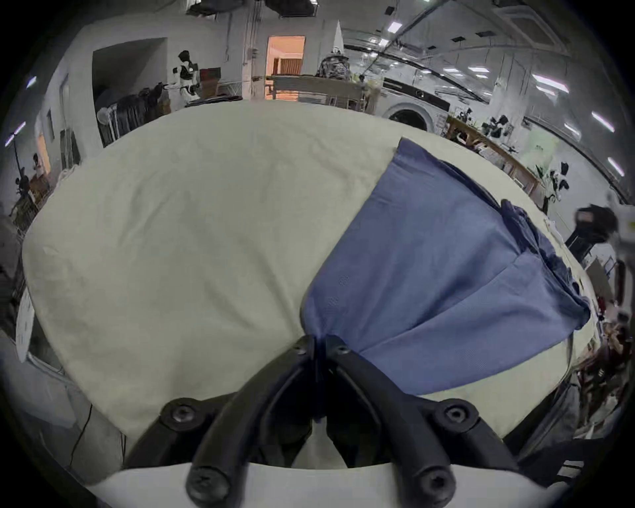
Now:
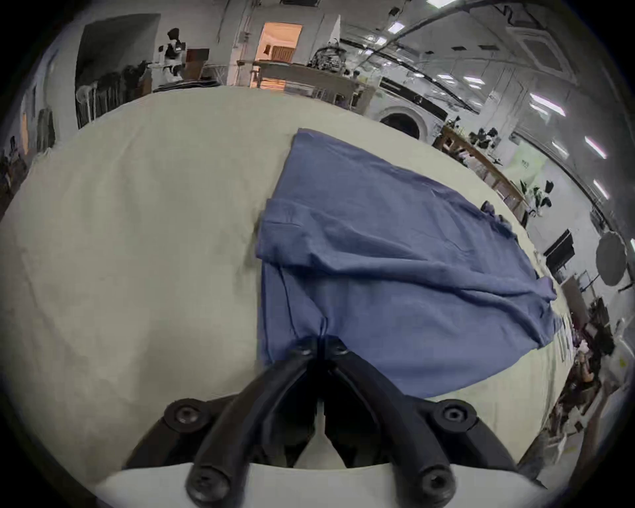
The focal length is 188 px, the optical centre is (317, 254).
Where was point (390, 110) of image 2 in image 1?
[396, 108]
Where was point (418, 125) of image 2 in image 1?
[424, 118]
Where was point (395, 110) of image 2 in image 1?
[401, 107]
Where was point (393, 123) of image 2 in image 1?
[401, 119]
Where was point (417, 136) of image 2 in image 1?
[423, 128]
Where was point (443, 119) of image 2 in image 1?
[446, 110]
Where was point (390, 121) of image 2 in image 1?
[398, 118]
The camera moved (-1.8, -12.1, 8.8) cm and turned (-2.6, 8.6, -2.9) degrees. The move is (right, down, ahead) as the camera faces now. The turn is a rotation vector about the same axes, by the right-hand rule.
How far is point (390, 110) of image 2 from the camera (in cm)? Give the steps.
In image 1: (396, 108)
Lens distortion: too large to triangulate
Estimated depth: about 101.2 cm
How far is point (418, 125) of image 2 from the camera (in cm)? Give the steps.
In image 1: (424, 118)
Lens distortion: too large to triangulate
Estimated depth: about 105.4 cm
